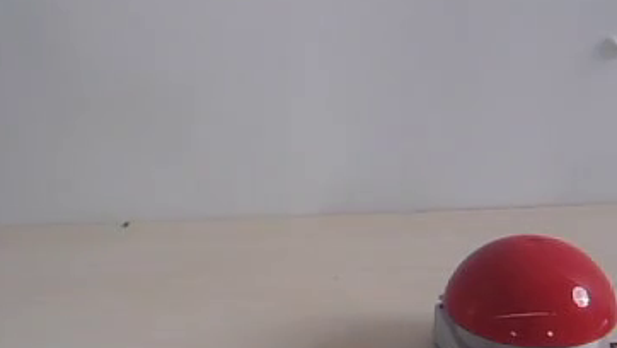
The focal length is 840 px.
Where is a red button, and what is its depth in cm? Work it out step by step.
Pixel: (527, 290)
Edge pixels: (445, 291), (614, 291)
Size in the image = 614 − 445 = 169 px
Real size ≈ 8.8 cm
Depth = focal length × real size / size in the image = 840 × 8.8 / 169 = 43.7 cm
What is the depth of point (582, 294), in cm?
44.2
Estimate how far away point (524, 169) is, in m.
0.675
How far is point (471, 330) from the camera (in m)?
0.450
